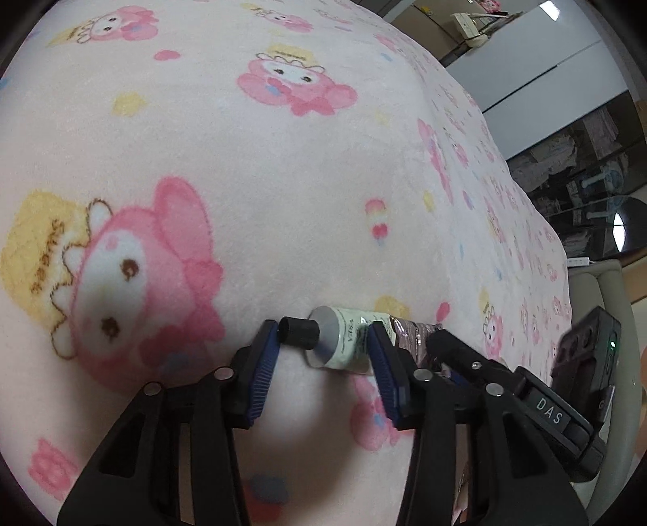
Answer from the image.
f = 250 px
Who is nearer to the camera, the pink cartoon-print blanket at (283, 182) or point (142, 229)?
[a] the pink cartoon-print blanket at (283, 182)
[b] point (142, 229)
b
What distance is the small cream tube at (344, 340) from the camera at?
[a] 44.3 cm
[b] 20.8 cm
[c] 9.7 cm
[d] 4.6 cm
c
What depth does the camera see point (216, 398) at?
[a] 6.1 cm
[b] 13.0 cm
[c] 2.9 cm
a
